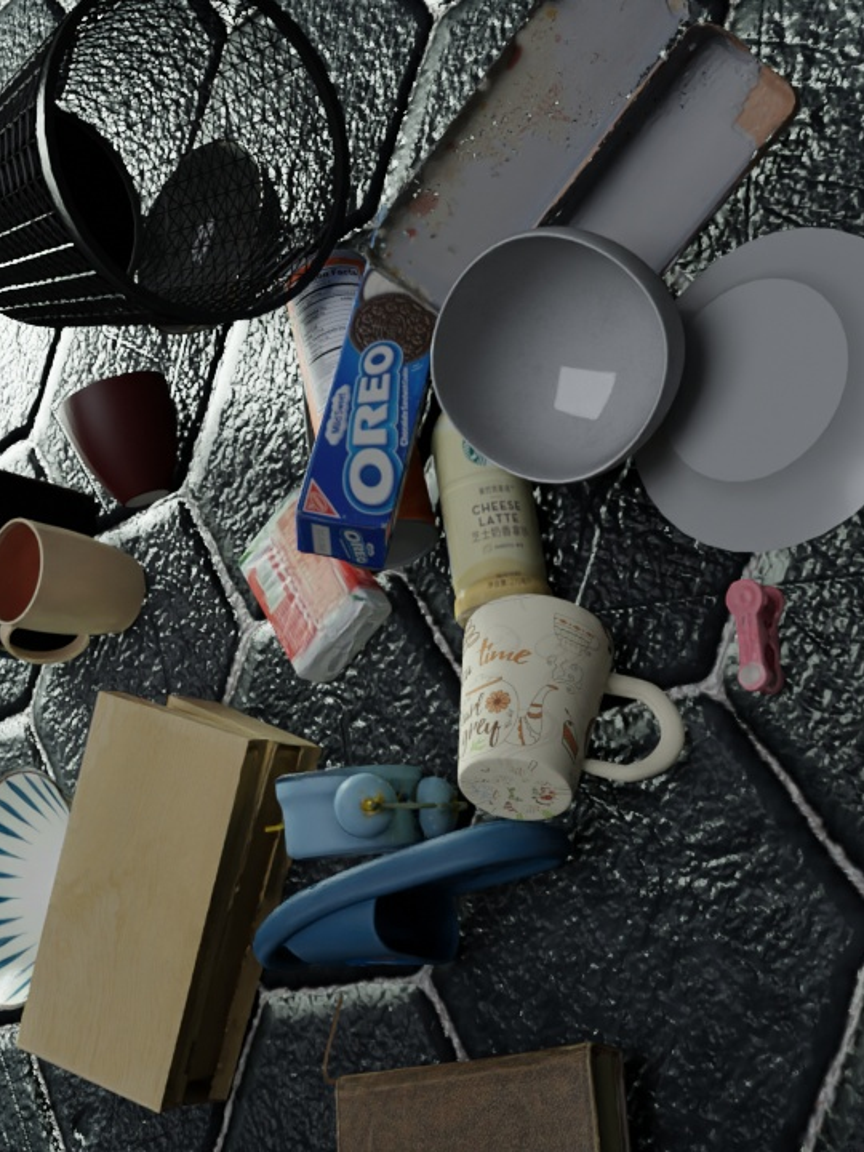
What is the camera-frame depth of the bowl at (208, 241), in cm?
110.3
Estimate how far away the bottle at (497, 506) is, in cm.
86.3
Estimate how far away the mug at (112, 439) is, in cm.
114.8
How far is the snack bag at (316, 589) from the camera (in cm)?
97.8
